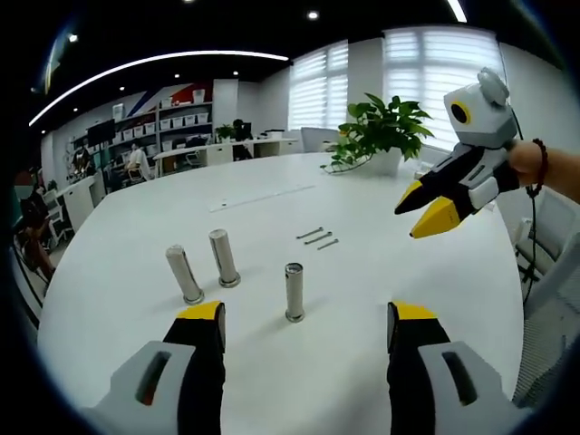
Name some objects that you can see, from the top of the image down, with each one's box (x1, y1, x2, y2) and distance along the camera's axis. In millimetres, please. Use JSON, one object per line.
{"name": "white storage bin", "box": [192, 89, 205, 103], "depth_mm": 3628}
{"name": "green potted plant", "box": [321, 93, 433, 176], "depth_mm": 658}
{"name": "white storage bin", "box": [197, 112, 208, 124], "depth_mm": 3928}
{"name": "white storage bin", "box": [172, 117, 184, 128], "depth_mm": 3554}
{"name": "green potted plant", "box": [216, 124, 234, 142], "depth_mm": 2869}
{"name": "gray office chair", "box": [301, 127, 339, 153], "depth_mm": 1614}
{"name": "white desk", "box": [153, 138, 300, 177], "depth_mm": 2504}
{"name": "silver metal cylinder", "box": [209, 229, 240, 288], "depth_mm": 198}
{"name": "silver metal cylinder", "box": [166, 245, 204, 304], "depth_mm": 145}
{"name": "silver metal cylinder", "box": [285, 263, 304, 323], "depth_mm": 161}

